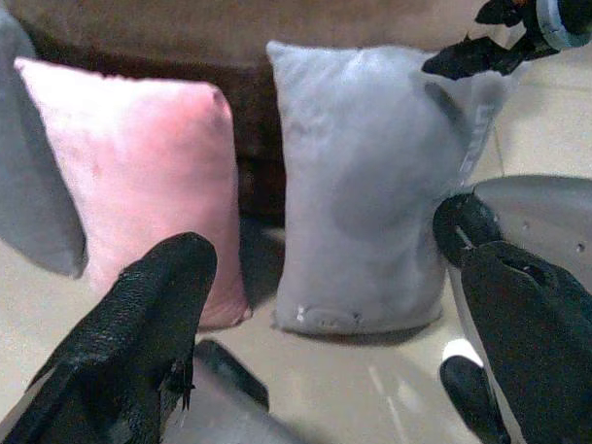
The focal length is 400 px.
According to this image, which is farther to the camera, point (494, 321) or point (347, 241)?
point (347, 241)

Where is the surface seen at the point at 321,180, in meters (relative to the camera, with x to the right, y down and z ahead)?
(0.029, -0.047, 0.448)

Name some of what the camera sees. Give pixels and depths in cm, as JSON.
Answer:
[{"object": "light grey pillow", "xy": [368, 187], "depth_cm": 43.3}]

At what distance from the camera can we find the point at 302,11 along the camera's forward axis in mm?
445

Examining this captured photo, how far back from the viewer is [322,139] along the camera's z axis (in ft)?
1.403

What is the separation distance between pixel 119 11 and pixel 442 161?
0.408m

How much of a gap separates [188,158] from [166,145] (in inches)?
1.02

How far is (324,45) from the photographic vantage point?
43.4cm

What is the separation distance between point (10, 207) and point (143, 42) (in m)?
0.325

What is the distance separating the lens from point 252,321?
2.140 ft

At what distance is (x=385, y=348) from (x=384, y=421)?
0.349 ft

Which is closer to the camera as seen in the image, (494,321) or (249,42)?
(494,321)

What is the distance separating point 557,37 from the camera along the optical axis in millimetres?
287

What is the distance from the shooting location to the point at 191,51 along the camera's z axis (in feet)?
1.485

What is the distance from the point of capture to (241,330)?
0.643 meters

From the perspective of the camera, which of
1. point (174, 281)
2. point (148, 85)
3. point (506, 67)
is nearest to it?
point (174, 281)

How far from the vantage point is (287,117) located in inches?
17.40

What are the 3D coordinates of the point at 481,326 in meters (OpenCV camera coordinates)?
(0.045, 0.025, 0.095)
